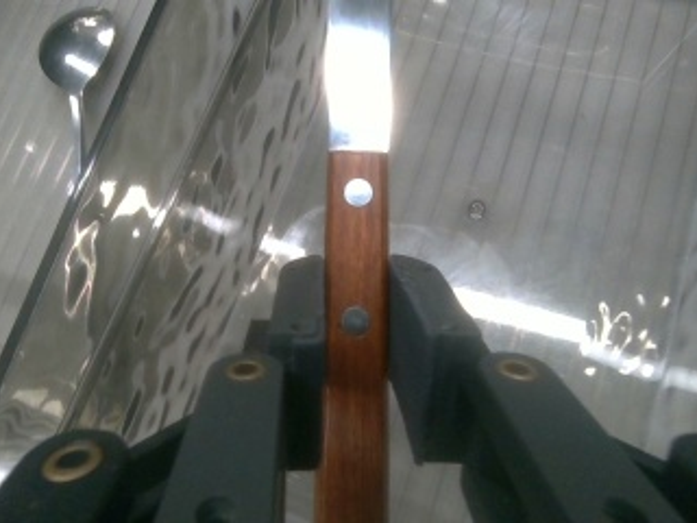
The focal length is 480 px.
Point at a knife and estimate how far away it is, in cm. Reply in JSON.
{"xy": [356, 59], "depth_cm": 9.2}
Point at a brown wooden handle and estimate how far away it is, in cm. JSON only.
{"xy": [353, 463], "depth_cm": 8.8}
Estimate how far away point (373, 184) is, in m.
0.089
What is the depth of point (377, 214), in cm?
8.9
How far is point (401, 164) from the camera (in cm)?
19.2
